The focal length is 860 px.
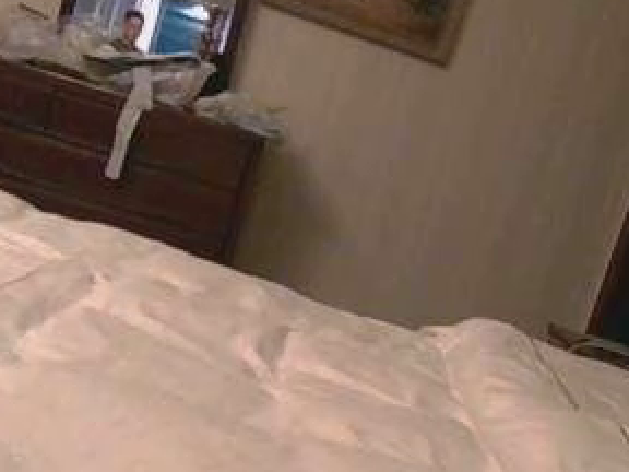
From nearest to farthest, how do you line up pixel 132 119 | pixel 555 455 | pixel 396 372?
pixel 555 455, pixel 396 372, pixel 132 119

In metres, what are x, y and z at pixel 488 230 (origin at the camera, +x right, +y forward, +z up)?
(0.778, 3.790, 0.022)

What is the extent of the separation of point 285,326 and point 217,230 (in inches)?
73.78

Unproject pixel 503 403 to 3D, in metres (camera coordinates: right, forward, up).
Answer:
(0.255, 1.124, -0.226)

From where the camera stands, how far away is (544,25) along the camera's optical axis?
3.70 m

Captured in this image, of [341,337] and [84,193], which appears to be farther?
[84,193]

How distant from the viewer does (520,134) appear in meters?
3.75

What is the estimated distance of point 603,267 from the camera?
3794 mm

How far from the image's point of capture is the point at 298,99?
372.5 centimetres

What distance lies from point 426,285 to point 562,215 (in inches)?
26.94

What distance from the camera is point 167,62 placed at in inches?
129.85

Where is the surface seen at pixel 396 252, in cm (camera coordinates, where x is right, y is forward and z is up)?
(36.8, 379.9, -7.7)

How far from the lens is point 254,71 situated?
3.71 m

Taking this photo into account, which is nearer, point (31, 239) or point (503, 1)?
point (31, 239)

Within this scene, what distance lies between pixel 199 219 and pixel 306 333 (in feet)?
6.14

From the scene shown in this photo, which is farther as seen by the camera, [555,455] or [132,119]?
[132,119]

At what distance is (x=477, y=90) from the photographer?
372.4cm

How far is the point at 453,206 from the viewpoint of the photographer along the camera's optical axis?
3.78 m

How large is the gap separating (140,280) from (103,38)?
222.1 cm

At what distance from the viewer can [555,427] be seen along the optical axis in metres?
0.99

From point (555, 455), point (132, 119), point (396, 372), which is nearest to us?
point (555, 455)

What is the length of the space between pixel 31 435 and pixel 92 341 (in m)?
0.28

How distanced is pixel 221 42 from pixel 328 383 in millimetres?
2741
